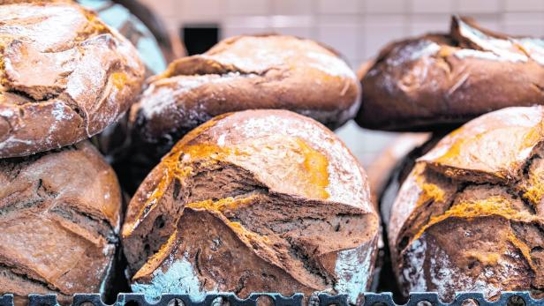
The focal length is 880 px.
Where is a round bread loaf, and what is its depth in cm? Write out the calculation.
Location: (245, 86)
Edge pixels: (132, 108), (351, 70)
Span in pixels = √((351 − 132)² + (108 − 70)²) = 222 px
Actual span ≈ 23.0 cm
Distance from the camera = focal length × actual span ÷ span in pixels = 880 × 23.0 ÷ 222 = 91.2 cm
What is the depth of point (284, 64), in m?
0.904
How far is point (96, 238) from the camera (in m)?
0.831
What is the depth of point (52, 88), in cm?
77.1
